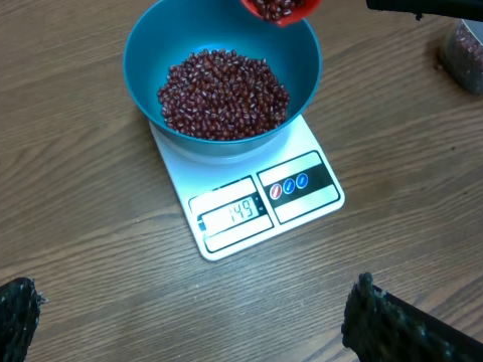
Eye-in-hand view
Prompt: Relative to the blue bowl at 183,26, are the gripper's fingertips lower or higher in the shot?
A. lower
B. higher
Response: A. lower

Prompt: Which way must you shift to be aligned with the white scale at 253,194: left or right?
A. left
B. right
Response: B. right

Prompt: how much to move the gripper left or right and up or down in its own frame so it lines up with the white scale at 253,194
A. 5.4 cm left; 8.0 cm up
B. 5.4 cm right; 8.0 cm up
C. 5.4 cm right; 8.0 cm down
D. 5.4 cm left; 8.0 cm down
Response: C. 5.4 cm right; 8.0 cm down

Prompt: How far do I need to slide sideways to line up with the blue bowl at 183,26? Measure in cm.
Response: 1.4 cm left

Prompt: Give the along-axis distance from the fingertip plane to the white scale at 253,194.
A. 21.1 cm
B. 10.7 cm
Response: A. 21.1 cm

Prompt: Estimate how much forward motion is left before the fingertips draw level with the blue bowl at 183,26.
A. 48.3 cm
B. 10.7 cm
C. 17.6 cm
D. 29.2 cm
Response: D. 29.2 cm

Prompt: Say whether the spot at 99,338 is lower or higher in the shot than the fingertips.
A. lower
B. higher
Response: A. lower

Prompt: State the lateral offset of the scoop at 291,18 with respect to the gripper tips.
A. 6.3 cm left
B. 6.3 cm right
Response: B. 6.3 cm right

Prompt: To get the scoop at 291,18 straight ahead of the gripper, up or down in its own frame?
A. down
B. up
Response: B. up

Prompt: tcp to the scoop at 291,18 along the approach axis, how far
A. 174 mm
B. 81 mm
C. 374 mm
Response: A. 174 mm

